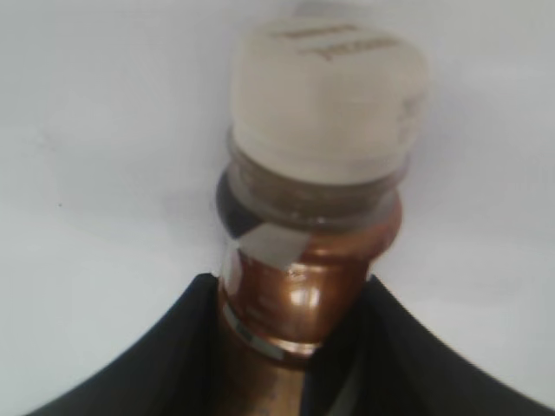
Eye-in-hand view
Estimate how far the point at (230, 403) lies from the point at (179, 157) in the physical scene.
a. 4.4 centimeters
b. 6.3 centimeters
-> b. 6.3 centimeters
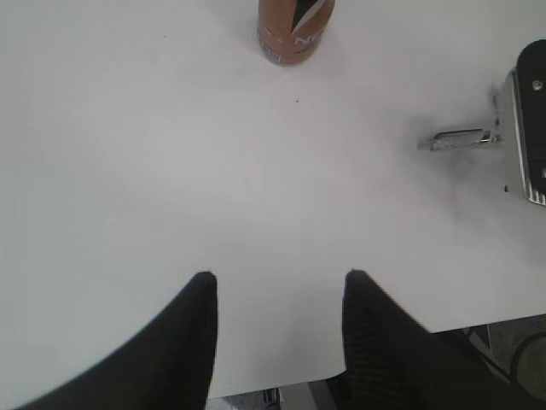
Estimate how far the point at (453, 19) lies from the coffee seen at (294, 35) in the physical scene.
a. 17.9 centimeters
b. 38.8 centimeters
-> a. 17.9 centimeters
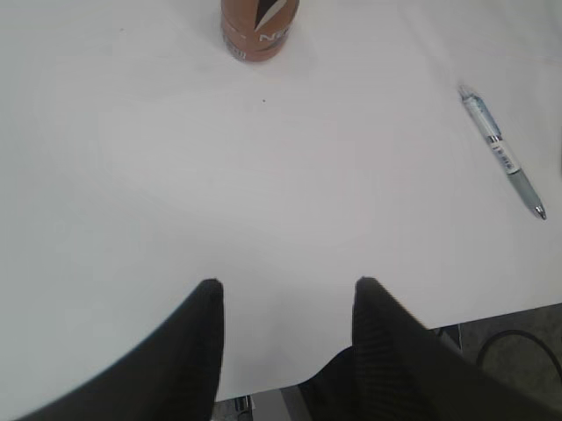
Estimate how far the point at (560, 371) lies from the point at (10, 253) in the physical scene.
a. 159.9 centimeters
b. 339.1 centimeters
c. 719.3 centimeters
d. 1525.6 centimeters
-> a. 159.9 centimeters
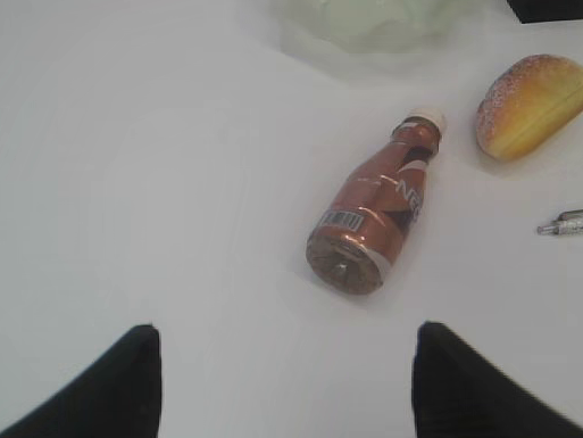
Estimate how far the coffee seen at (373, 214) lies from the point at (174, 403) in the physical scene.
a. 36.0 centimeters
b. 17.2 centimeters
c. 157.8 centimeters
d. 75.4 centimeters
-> b. 17.2 centimeters
